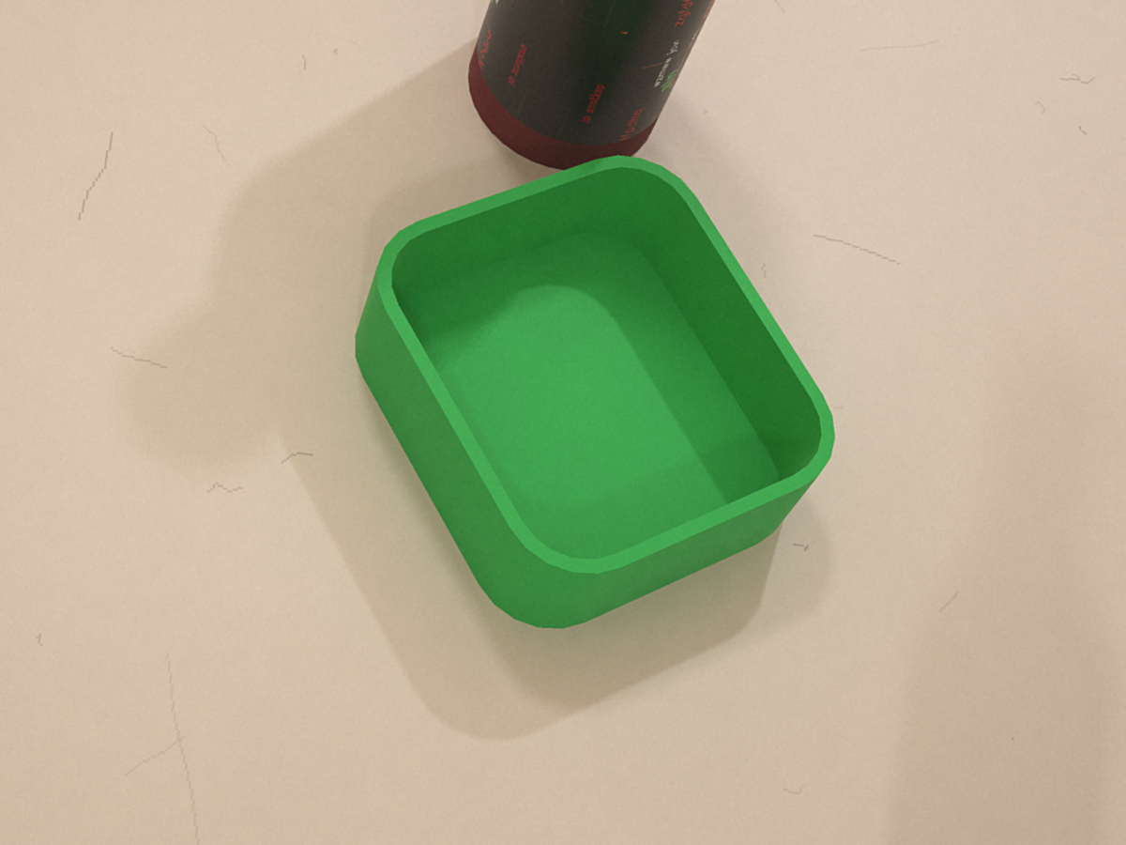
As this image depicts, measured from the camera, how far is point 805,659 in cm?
61.5

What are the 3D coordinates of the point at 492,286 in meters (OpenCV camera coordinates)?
(-0.022, -0.042, 0.645)

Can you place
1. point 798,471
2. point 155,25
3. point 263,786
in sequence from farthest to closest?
point 155,25 > point 798,471 > point 263,786

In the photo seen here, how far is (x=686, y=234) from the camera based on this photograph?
638mm

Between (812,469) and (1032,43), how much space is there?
23.7cm

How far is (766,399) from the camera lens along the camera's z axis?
0.63 meters

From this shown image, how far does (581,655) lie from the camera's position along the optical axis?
59.8 centimetres

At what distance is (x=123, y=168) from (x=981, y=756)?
1.019 ft

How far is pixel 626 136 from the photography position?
667 millimetres

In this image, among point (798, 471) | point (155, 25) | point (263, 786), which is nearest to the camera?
point (263, 786)

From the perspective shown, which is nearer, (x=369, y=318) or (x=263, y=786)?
(x=263, y=786)

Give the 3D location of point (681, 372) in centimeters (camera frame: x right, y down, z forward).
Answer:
(3.7, -1.6, 64.7)

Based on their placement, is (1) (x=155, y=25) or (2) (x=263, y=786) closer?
(2) (x=263, y=786)

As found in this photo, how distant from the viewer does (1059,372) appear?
687 mm

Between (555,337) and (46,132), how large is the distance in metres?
0.17

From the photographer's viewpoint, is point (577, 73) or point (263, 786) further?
point (577, 73)

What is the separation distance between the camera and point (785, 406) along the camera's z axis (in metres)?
0.62

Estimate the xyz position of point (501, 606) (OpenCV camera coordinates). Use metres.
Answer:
(-0.018, 0.053, 0.597)

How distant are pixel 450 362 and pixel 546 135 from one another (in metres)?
0.09

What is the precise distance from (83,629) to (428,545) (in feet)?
0.33

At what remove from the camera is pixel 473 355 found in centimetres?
63.2

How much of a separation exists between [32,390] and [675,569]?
19.0 centimetres

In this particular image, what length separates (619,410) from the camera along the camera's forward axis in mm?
635
